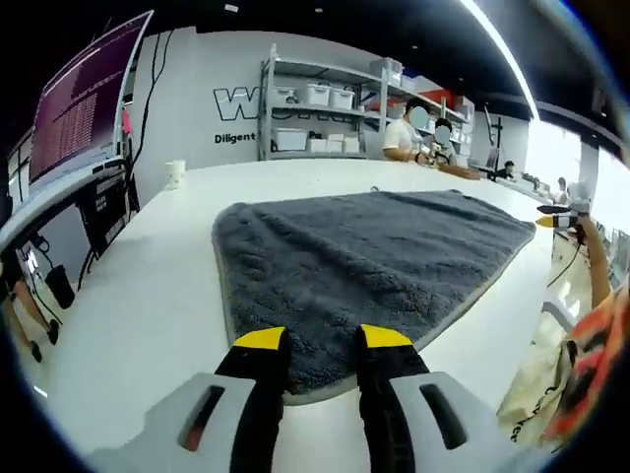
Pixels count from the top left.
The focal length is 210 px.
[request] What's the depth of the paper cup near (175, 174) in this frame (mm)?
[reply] The camera sees the paper cup near (175, 174) at a depth of 491 mm.
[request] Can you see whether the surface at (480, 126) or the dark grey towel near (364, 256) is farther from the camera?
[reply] Looking at the surface at (480, 126) and the dark grey towel near (364, 256), the one further back is the surface at (480, 126).
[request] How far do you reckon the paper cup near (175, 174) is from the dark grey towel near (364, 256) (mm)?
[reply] The vector from the paper cup near (175, 174) to the dark grey towel near (364, 256) has a length of 584 mm.
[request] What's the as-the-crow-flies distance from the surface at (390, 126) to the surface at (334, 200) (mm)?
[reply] The segment joining the surface at (390, 126) and the surface at (334, 200) has a length of 1546 mm.
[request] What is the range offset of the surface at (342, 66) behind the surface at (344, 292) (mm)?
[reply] Relative to the surface at (344, 292), the surface at (342, 66) is further back by 2210 mm.
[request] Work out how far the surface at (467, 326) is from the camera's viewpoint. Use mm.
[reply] The camera sees the surface at (467, 326) at a depth of 127 mm.
